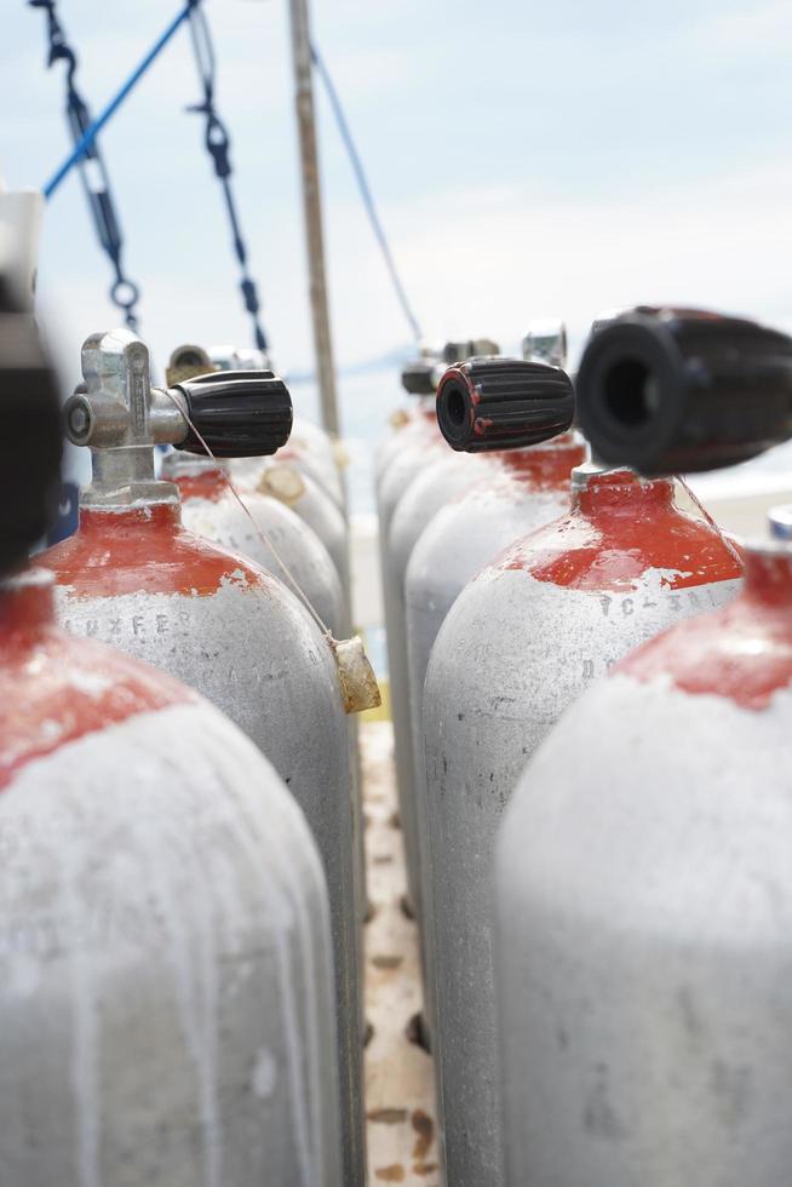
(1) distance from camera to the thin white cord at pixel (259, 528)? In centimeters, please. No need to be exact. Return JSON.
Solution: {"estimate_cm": 107}
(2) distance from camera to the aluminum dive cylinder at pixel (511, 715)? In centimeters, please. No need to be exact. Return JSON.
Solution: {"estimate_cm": 93}
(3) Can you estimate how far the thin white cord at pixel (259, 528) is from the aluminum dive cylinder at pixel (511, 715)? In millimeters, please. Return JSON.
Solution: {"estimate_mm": 198}
